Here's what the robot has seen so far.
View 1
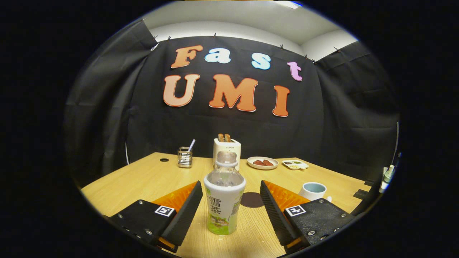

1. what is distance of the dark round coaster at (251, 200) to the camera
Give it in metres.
The camera is 0.302 m from the dark round coaster at (251, 200).
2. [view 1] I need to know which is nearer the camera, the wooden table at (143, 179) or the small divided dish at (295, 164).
The wooden table, it seems.
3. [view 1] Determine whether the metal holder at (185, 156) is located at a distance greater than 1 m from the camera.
No.
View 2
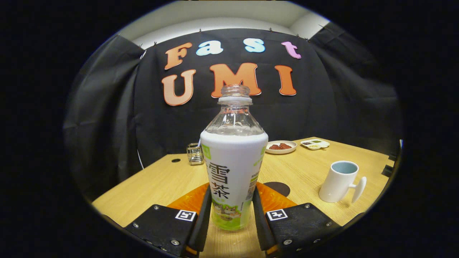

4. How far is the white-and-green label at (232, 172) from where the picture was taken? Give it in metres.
About 0.088 m from the camera.
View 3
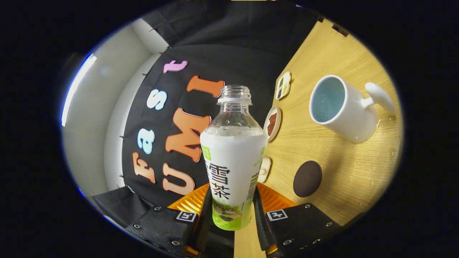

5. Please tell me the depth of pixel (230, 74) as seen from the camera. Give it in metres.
Its depth is about 0.796 m.
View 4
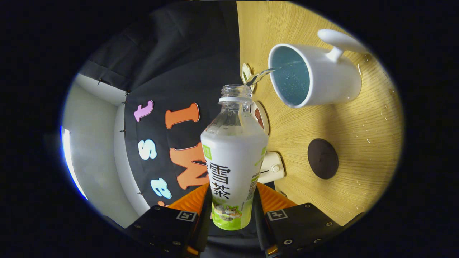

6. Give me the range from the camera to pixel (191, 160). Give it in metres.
0.752 m or so.
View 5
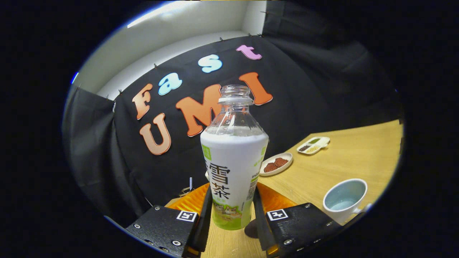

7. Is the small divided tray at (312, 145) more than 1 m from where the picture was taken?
No.
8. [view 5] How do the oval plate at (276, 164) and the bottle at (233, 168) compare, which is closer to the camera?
The nearer one is the bottle.
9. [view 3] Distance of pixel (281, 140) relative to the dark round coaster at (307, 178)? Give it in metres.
The distance is about 0.269 m.
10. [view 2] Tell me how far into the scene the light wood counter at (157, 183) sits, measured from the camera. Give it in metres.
The camera is 0.345 m from the light wood counter at (157, 183).
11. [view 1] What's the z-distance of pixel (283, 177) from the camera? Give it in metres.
Estimated at 0.483 m.
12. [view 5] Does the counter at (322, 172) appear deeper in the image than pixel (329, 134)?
No.
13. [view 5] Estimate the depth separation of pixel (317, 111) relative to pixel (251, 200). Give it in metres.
0.654 m farther.
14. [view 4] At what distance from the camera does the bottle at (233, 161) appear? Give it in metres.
Maybe 0.084 m.
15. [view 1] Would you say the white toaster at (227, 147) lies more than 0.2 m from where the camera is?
Yes.
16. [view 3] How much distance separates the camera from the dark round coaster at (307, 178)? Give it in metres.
Maybe 0.224 m.
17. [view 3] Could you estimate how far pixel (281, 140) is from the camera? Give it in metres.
Roughly 0.475 m.
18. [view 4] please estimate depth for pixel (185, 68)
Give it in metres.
Approximately 0.844 m.
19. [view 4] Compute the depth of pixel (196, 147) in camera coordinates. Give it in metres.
Pixel (196, 147) sits about 0.756 m away.
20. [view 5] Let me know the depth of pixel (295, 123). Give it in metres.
It's 0.760 m away.
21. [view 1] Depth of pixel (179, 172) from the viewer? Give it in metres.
I'd estimate 0.455 m.
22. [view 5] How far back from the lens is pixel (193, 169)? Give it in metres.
Its depth is about 0.714 m.
